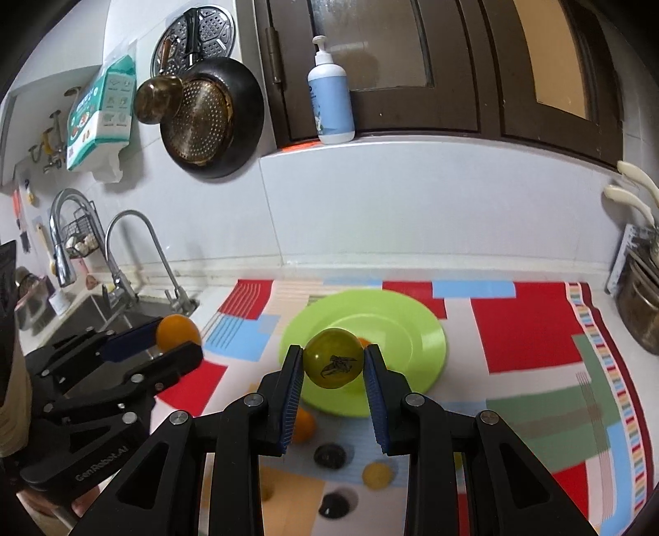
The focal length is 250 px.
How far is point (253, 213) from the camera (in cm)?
43.1
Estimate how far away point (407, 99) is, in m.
0.321
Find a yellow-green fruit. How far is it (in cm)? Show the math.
Pixel: (333, 358)
Endpoints: (333, 327), (333, 389)
Apparent size = 389 - 327 = 62 px
Actual size ≈ 2.9 cm
Distance = focal length * actual size / apparent size = 250 * 2.9 / 62 = 11.7 cm
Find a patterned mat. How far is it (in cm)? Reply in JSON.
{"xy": [531, 330], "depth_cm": 29.3}
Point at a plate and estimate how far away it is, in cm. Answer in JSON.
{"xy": [416, 326], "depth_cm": 33.5}
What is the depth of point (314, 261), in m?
0.461
